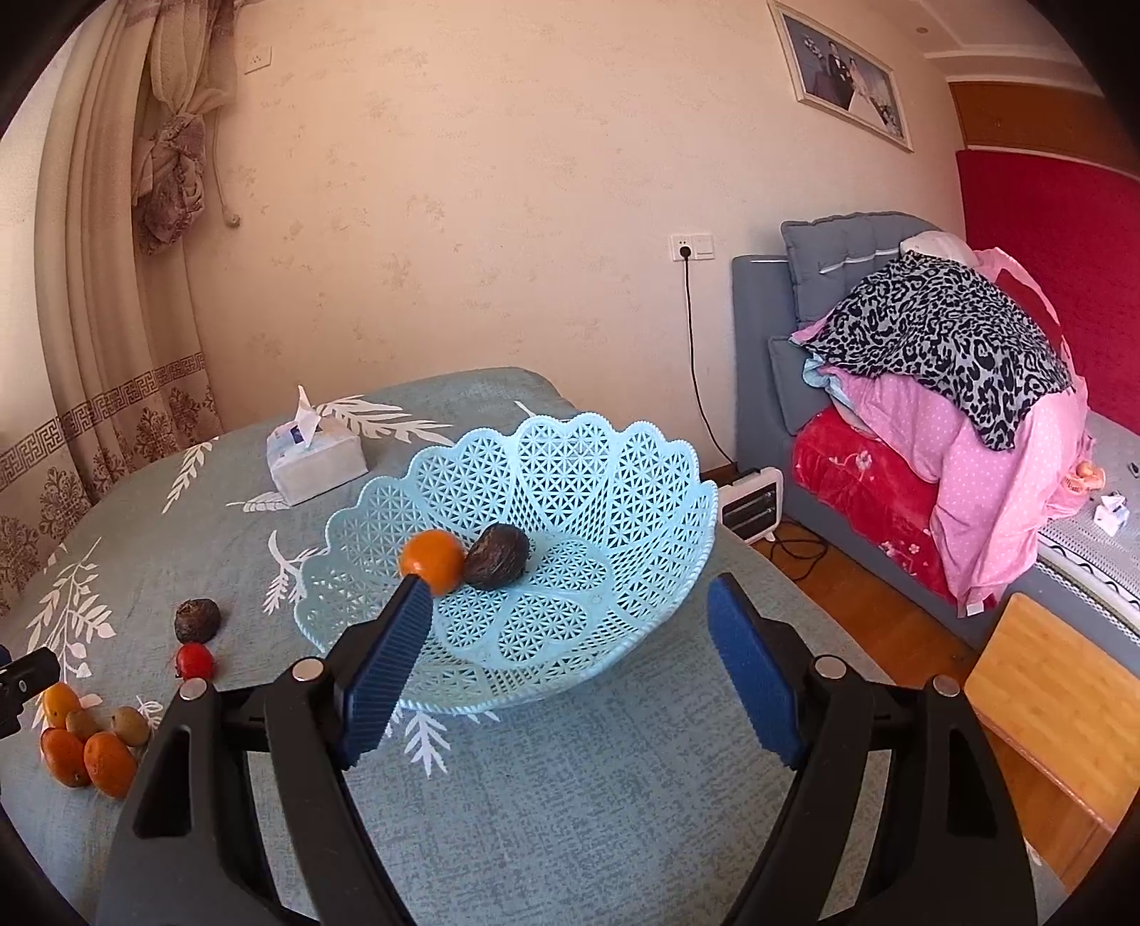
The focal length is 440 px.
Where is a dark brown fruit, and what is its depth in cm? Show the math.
Location: (496, 560)
Edges: (486, 590), (507, 525)
Apparent span = √((507 - 486)² + (590 - 525)²) = 68 px
Physical span ≈ 3.7 cm
Distance from the camera = focal length · physical span / apparent span = 440 · 3.7 / 68 = 23.9 cm
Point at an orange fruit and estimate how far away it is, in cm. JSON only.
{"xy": [433, 554], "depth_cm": 23.3}
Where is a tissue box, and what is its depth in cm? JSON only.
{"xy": [303, 471], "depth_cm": 36.1}
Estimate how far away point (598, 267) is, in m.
1.232
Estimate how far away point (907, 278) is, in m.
1.014
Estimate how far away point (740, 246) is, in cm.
134.5
